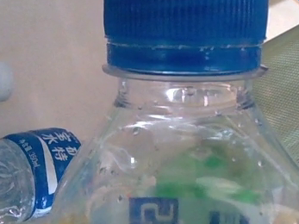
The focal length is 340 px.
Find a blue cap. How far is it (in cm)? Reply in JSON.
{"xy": [184, 14], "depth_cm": 6.8}
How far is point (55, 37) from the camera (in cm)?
35.0
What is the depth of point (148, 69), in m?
0.073
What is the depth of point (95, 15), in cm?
40.4
